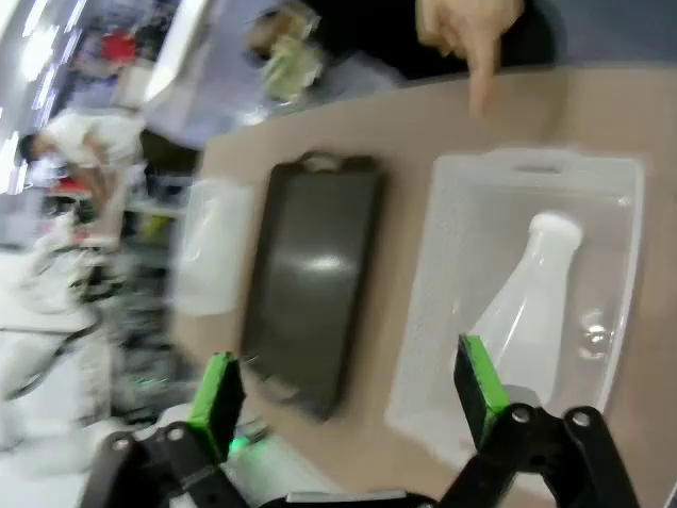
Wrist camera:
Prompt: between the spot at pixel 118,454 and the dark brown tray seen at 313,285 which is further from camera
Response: The dark brown tray seen at 313,285 is the more distant one.

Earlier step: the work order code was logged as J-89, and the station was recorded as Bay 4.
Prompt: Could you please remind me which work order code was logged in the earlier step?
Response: The work order code was logged as J-89.

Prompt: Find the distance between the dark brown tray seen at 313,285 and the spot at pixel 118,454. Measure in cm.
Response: Around 53.3cm, point to point.

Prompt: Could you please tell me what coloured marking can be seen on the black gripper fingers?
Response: The black gripper fingers have bright green strips on them.

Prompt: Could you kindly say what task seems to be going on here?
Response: Picking up or sorting tabletop items

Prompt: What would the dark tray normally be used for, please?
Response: Holding or carrying things

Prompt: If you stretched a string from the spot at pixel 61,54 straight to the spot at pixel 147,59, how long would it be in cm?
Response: ~171.1cm

